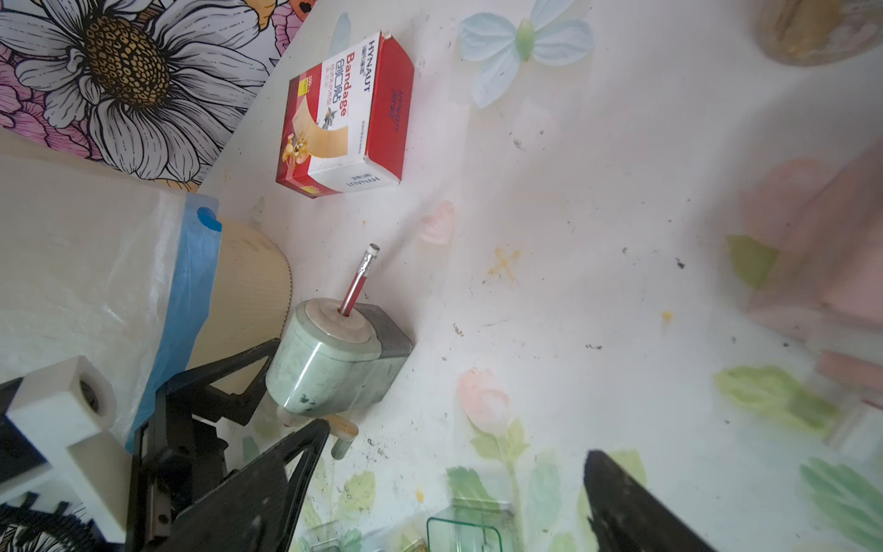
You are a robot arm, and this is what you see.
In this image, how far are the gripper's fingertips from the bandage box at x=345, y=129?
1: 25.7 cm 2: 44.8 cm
1
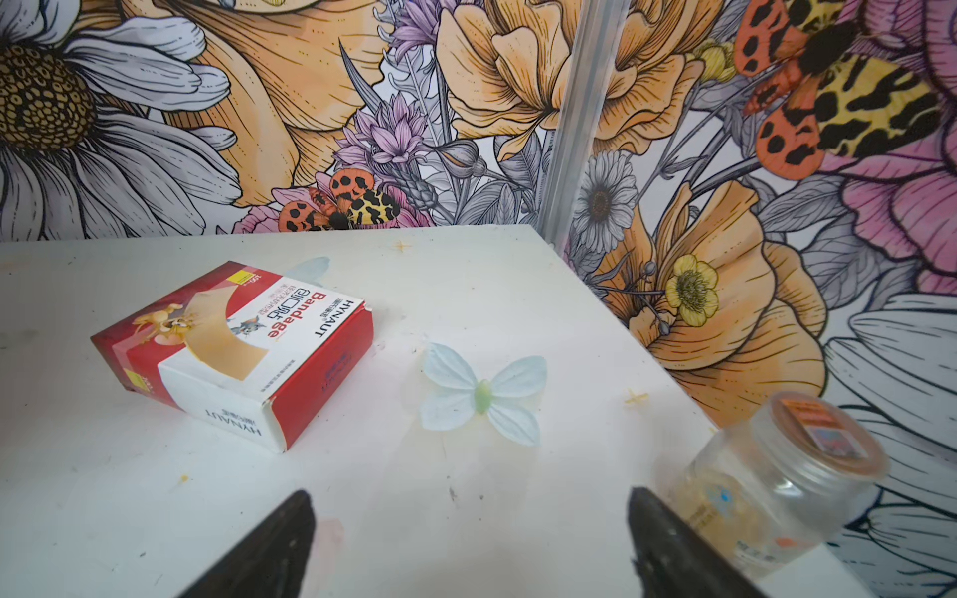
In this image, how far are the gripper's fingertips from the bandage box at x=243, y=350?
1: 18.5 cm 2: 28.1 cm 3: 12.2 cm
1
